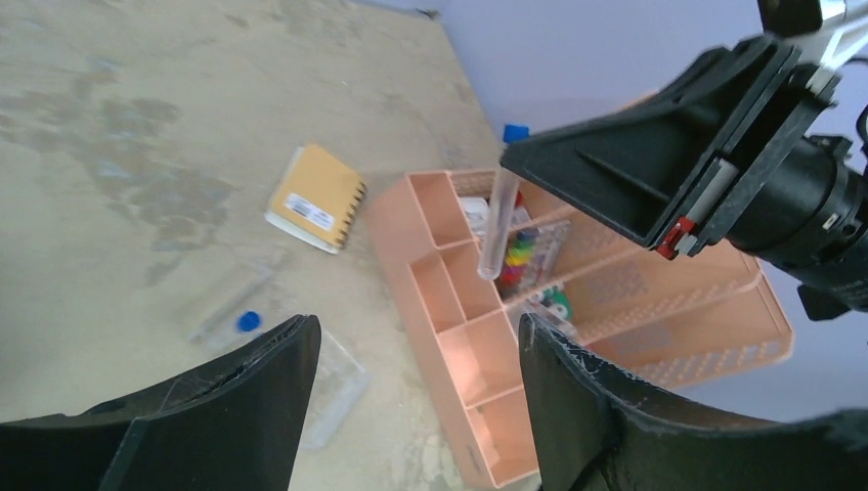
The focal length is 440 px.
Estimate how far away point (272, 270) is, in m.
0.406
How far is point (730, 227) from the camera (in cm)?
19.3
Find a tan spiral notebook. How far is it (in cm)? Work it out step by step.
Position in the image: (314, 202)
Opposite edges: (283, 179), (354, 216)
Span in the image = sqrt((354 - 283)**2 + (216 - 179)**2) = 80 px
True span ~ 8.2 cm
Depth = focal length * true span / span in the image = 440 * 8.2 / 80 = 45.1 cm
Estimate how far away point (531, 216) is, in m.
0.674
